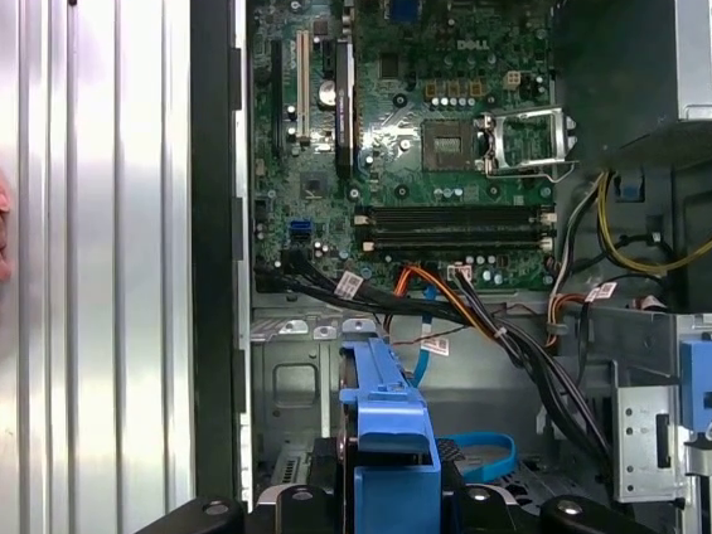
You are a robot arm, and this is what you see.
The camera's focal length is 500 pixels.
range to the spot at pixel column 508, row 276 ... 41.1 cm
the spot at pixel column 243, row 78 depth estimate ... 25.8 cm
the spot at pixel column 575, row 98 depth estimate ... 39.2 cm
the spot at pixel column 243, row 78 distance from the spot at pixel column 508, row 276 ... 26.1 cm
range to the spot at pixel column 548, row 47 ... 41.8 cm
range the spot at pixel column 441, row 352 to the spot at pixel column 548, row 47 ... 27.1 cm
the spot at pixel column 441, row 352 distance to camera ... 36.5 cm
